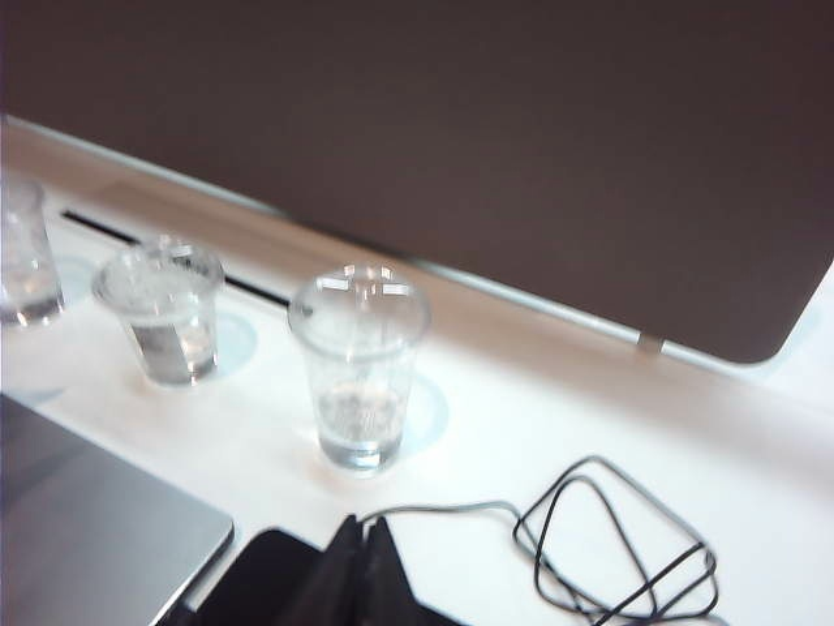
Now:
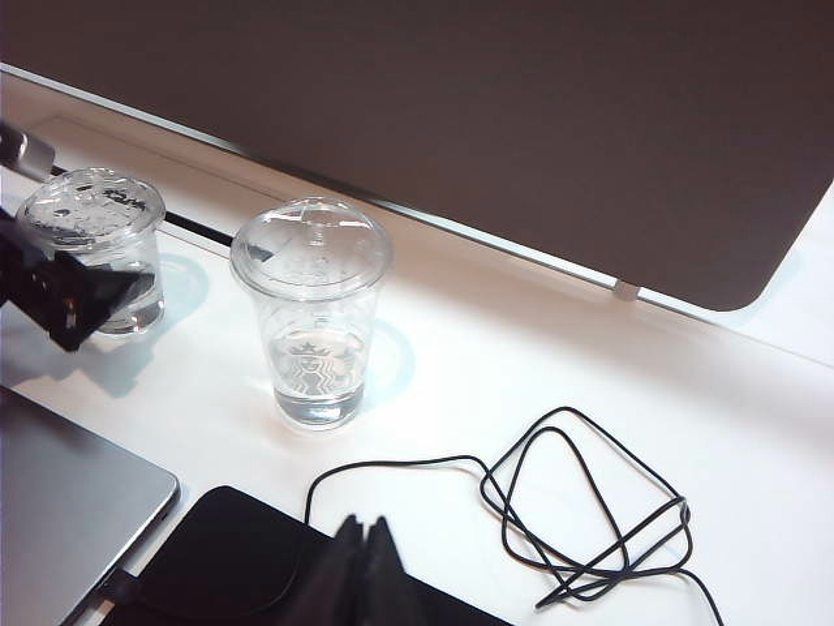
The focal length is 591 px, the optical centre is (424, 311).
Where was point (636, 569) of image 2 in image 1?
[665, 615]
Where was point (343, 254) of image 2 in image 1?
[386, 317]
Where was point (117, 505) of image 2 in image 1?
[180, 544]
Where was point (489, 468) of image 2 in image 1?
[521, 515]
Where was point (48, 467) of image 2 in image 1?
[118, 508]
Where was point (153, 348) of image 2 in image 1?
[207, 400]
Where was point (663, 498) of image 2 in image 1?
[686, 544]
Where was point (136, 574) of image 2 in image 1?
[194, 609]
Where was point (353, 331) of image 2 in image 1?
[394, 386]
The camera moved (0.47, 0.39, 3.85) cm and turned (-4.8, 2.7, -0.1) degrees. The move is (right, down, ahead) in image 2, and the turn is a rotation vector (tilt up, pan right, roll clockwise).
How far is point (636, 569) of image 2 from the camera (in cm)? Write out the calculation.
In image 1: (665, 615)
Lens distortion: small
Without the rotation = (665, 615) rotated by (4.8, -2.7, 0.1) degrees = (624, 551)
Shift in y = 551 - 569 = -18 px
Pixels from centre = 551 - 311 = 240 px
Depth = (focal length × move down - pixels from centre × move ahead) / shift = (591 × 0.39 - 240 × 3.85) / (-18) = (230.49 - 924) / (-18) = -693.51 / (-18) = 38.5 cm
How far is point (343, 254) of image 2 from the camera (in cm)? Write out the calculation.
In image 1: (386, 317)
Lens distortion: small
Without the rotation = (386, 317) rotated by (4.8, -2.7, 0.1) degrees = (358, 267)
Shift in x = 358 - 343 = 15 px
Pixels from centre = 358 - 424 = -66 px
Depth = (focal length × move right - pixels from centre × move ahead) / shift = (591 × 0.47 - (-66) × 3.85) / 15 = (277.77 - (-254.1)) / 15 = 531.87 / 15 = 35.5 cm
